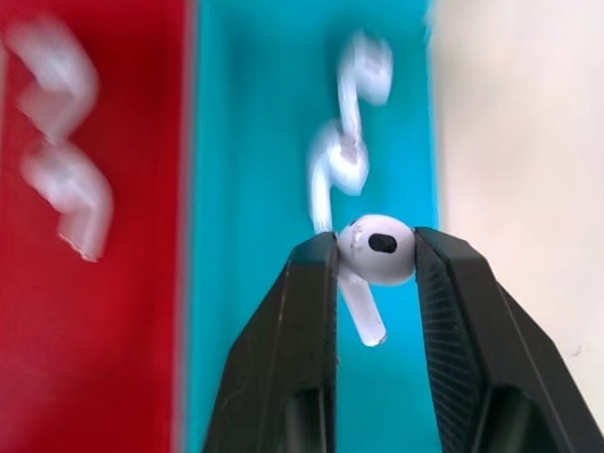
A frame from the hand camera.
What length does the earbud near [59, 173] have? Tell me briefly. Answer: It measures roughly 2 in.
will need to grip the earbud near [59, 173], how wide is it
Tell me briefly. Answer: I'd put it at 1 in.
